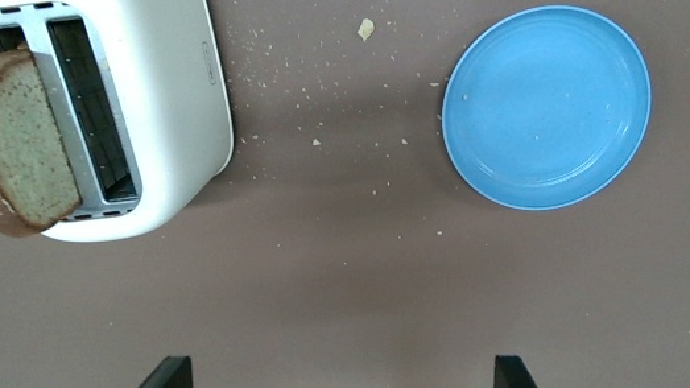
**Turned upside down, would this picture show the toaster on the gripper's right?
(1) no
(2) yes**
(2)

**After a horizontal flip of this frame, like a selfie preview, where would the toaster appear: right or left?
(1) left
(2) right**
(2)

